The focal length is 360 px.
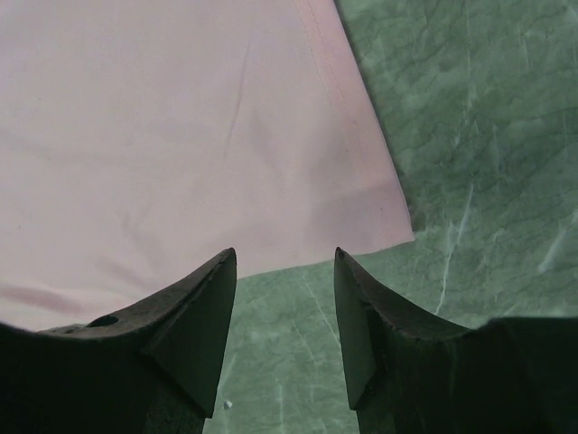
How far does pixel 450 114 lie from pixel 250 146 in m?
0.10

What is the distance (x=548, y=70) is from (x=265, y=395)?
26.7cm

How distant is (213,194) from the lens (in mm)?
221

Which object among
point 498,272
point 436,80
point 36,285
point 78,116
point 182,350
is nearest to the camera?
point 182,350

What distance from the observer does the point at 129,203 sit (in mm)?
244

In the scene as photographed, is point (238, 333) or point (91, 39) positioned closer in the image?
point (91, 39)

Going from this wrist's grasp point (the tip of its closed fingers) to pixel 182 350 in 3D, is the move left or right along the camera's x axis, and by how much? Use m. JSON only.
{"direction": "left", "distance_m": 0.021}

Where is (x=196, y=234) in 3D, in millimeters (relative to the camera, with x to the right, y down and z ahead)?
(-66, 13, 236)

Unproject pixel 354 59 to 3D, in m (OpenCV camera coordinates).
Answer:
(0.028, -0.075, 0.171)

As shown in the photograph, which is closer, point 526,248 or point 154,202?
point 526,248

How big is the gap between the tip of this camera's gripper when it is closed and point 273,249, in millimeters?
73

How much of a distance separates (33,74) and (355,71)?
0.21 m

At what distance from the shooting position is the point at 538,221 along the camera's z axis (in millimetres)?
171

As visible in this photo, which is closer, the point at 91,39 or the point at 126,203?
the point at 91,39

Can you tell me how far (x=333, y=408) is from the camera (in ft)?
0.83

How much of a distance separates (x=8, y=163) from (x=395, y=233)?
0.28 m

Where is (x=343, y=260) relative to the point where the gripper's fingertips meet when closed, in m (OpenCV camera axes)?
(0.022, -0.002, -0.022)

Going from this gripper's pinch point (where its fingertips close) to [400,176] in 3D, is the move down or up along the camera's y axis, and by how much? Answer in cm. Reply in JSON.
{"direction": "up", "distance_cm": 3.8}

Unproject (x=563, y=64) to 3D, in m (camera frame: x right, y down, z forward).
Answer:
(0.112, -0.063, 0.148)

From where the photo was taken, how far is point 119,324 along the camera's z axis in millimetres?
73

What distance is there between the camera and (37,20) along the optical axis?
8.50 inches

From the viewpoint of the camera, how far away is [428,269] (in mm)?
196

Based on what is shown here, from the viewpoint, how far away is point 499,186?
0.561 feet

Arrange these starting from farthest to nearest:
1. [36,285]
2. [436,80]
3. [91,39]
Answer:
[36,285]
[91,39]
[436,80]

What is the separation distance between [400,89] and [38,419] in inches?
6.81

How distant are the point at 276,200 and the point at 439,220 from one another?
0.09m

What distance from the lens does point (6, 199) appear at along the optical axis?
0.904 ft
